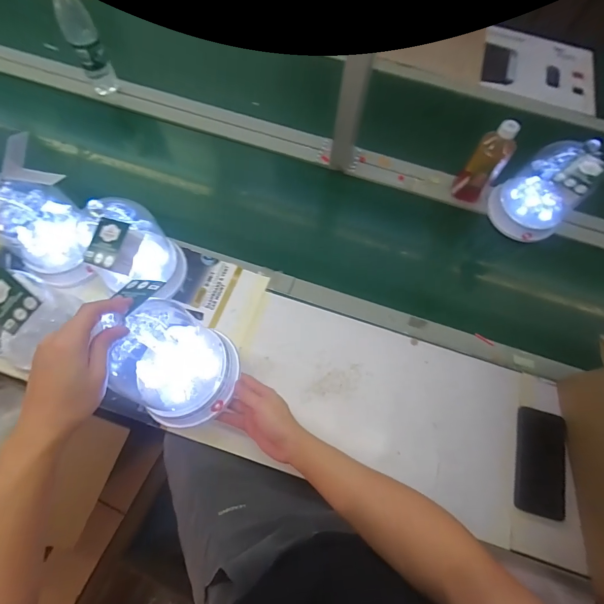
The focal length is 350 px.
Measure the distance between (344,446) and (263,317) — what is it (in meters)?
0.272

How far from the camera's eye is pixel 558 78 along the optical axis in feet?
3.361

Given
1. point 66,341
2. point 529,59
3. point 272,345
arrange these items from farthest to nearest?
point 529,59, point 272,345, point 66,341

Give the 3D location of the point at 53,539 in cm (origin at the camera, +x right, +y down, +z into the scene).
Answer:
(-52.2, 49.7, 72.6)

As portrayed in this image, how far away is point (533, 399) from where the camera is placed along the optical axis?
2.047ft

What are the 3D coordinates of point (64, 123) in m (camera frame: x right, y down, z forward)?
(-0.716, -0.538, 1.046)

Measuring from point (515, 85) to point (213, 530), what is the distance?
4.330ft

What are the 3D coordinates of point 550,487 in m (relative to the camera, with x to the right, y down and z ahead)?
(0.414, 0.309, 0.577)

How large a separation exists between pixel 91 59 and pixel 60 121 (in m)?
0.348

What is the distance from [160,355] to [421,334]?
47.6 centimetres

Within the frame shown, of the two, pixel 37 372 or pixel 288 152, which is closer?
pixel 37 372

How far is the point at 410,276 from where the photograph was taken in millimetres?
917

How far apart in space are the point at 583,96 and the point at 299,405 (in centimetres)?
118.4

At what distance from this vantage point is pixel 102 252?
1.597ft

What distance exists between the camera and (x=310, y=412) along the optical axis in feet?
1.984

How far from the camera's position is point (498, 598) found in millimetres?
288

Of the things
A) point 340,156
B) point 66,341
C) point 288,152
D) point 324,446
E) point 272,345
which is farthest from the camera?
point 288,152

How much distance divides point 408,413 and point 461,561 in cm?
30.4

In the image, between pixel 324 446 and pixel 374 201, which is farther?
pixel 374 201

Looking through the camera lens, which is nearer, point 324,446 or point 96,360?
point 96,360

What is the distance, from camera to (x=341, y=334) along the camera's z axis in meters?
0.652

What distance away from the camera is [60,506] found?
0.727 meters

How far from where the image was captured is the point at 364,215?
3.094ft
